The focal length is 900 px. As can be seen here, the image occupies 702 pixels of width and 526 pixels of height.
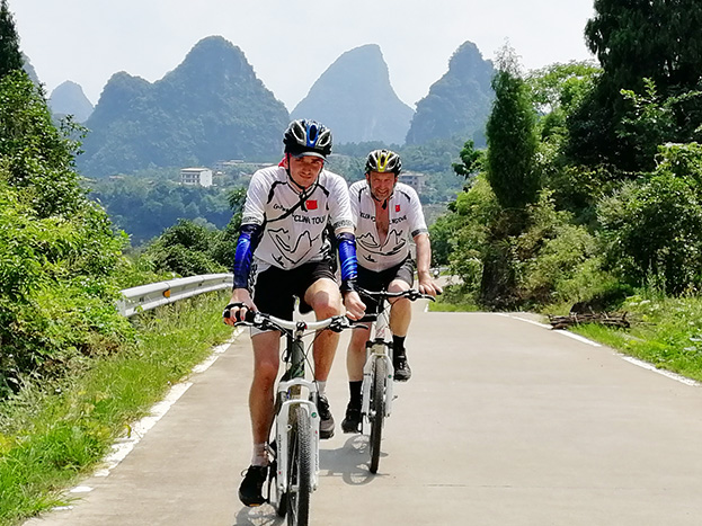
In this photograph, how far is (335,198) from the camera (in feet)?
16.9

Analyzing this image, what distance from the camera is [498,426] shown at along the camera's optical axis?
23.9ft

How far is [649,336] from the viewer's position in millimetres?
12847

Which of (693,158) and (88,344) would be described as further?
(693,158)

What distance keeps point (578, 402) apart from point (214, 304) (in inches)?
372

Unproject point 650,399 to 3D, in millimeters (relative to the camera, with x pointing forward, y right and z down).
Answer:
(8568, 2817, 1282)

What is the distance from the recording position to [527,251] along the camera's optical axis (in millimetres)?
33077

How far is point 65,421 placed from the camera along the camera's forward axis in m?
6.44

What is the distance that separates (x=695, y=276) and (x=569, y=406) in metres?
9.39

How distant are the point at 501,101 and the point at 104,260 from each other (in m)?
25.0

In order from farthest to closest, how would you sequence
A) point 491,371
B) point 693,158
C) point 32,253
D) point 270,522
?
1. point 693,158
2. point 491,371
3. point 32,253
4. point 270,522

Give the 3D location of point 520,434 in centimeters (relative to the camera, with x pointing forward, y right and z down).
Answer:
(699, 130, 132)

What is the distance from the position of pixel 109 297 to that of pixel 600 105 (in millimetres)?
27175

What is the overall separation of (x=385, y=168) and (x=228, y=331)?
23.9 ft

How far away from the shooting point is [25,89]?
20.0 meters

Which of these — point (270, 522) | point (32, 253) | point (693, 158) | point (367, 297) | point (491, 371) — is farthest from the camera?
point (693, 158)

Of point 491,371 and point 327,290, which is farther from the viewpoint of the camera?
point 491,371

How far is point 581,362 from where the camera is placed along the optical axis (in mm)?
11068

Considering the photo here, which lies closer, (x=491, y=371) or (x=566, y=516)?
(x=566, y=516)

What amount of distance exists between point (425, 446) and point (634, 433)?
5.78ft

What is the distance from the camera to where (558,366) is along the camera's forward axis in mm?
10685

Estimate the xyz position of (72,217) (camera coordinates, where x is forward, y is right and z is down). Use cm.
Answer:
(1483, -459, -74)

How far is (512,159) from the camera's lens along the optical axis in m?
35.0
